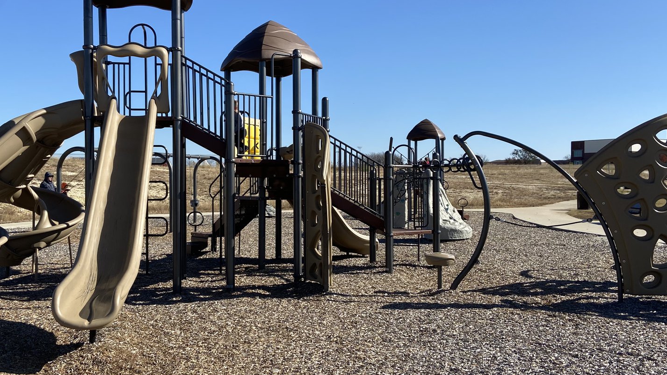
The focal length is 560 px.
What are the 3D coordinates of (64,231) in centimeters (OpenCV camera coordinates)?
(-470, 77, 950)

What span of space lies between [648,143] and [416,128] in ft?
40.7

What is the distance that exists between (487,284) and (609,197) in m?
2.39

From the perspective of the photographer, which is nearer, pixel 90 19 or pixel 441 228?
pixel 90 19

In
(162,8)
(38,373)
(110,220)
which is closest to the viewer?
(38,373)

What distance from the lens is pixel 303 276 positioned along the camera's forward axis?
32.9 feet

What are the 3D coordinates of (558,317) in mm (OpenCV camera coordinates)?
(2924, 1706, 7584)

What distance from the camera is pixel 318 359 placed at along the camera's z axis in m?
5.61

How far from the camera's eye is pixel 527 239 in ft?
54.0

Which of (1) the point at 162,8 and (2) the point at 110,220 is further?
(1) the point at 162,8

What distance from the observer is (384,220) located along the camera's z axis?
10.9m

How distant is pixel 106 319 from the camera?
529 cm

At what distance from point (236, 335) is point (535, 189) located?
40.2 m

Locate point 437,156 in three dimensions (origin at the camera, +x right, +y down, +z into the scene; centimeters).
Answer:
(370, -109, 2052)

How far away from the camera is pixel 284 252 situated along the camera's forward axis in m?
14.3

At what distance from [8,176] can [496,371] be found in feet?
27.1

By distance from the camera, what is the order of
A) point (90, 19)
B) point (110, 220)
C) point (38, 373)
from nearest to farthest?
point (38, 373)
point (110, 220)
point (90, 19)

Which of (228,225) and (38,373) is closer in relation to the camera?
(38,373)

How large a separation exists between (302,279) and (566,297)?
4263mm

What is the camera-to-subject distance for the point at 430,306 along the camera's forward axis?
26.4 feet

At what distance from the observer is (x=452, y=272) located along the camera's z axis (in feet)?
36.6

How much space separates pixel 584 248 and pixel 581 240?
165cm

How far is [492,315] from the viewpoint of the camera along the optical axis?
24.8 ft
